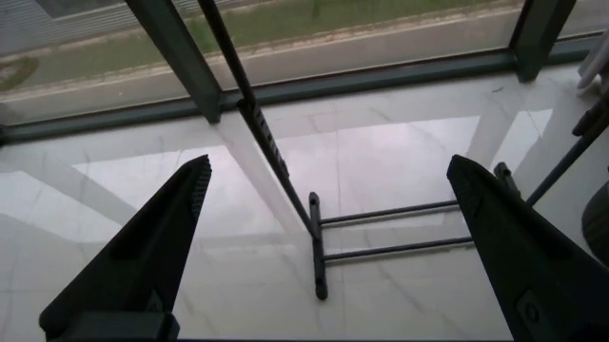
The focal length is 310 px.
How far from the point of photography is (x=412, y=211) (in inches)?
43.20

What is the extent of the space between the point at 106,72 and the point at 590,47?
6.827 feet

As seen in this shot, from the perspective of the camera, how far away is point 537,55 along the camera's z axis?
1.202 metres

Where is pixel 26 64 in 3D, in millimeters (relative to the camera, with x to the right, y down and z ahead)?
(-1252, -484, 1391)

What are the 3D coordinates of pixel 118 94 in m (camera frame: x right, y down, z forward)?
(-0.918, -0.382, 1.535)

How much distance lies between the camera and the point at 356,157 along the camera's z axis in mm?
1269

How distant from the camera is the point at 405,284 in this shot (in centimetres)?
99.3

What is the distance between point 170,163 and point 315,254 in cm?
81.6

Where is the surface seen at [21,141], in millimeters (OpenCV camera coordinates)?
(-1587, -168, 1731)

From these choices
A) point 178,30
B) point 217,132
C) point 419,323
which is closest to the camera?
point 419,323

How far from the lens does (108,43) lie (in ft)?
4.252

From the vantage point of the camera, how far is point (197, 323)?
1.055 m

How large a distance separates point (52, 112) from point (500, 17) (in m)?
2.186

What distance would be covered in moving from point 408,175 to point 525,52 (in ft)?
2.312

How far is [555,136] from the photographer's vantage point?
1.155 metres

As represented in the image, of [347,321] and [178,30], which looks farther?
[178,30]

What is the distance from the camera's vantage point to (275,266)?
1.105 m

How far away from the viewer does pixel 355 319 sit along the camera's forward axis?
0.966 metres

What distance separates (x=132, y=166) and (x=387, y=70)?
1.266 m

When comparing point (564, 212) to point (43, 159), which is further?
point (43, 159)

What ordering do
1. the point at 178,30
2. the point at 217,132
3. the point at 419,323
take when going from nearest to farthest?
1. the point at 419,323
2. the point at 178,30
3. the point at 217,132

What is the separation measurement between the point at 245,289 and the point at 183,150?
2.400ft

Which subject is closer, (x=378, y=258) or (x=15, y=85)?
(x=378, y=258)
